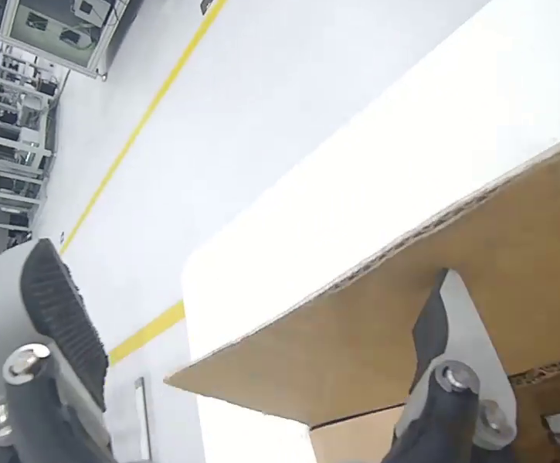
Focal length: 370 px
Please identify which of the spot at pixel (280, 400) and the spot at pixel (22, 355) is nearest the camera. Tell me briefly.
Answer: Should be the spot at pixel (22, 355).
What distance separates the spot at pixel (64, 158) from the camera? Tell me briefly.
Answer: About 3927 mm.
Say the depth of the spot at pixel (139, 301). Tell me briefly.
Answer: 2184 mm or so.
